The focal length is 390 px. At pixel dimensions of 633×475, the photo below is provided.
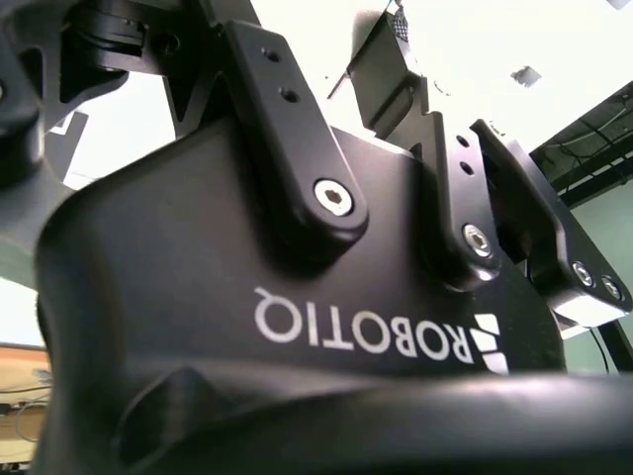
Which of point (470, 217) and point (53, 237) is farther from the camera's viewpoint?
point (470, 217)

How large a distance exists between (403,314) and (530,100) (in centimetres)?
12.7

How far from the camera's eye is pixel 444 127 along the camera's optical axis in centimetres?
11.4

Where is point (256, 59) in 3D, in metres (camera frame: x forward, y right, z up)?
(0.092, -0.014, 0.042)

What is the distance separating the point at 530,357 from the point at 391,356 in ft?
0.124

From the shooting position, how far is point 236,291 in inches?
2.62

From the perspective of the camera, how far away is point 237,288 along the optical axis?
2.62 inches

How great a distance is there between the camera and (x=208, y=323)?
0.061 meters

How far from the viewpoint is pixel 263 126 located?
0.269 feet

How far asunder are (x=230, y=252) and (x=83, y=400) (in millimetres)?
31

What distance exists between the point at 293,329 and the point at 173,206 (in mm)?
30

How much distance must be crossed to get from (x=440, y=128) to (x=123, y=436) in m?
0.106

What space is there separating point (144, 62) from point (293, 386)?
0.111 meters

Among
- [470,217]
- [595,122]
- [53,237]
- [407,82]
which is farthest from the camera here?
[595,122]

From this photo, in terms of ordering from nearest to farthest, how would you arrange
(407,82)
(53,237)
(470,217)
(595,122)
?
(53,237)
(470,217)
(407,82)
(595,122)

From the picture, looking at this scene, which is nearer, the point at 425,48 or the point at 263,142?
the point at 263,142

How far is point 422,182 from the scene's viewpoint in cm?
10.7

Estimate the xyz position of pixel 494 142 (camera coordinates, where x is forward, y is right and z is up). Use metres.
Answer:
(0.137, 0.063, 0.033)

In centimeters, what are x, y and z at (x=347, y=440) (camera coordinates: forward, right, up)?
(5.2, 0.4, -2.7)

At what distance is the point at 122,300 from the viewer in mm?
58

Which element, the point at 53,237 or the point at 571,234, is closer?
the point at 53,237

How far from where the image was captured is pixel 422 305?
8.3 cm

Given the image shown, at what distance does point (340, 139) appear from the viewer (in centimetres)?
10.1
